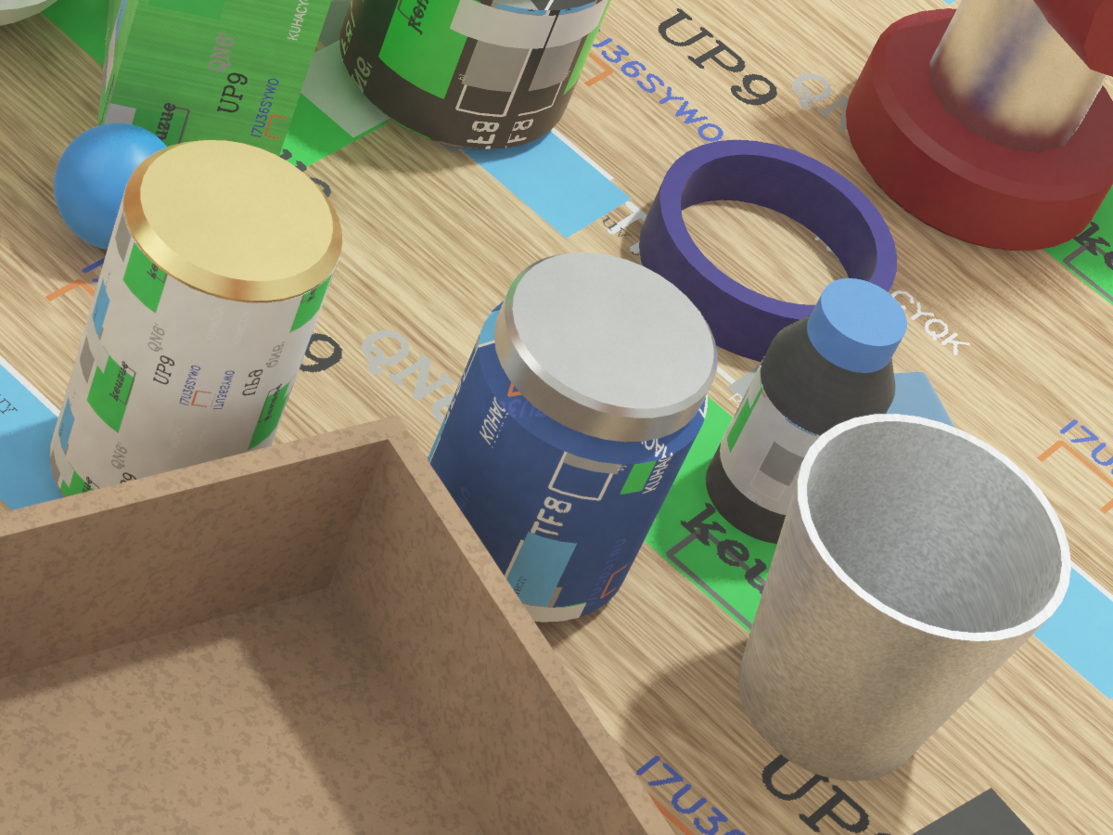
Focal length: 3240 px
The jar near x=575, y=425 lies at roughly 98 cm from the camera.
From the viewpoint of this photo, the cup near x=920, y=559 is 106 cm away.
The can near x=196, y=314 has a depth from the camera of 94 cm.
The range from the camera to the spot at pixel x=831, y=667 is 100 cm.
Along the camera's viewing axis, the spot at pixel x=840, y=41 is 131 cm out.
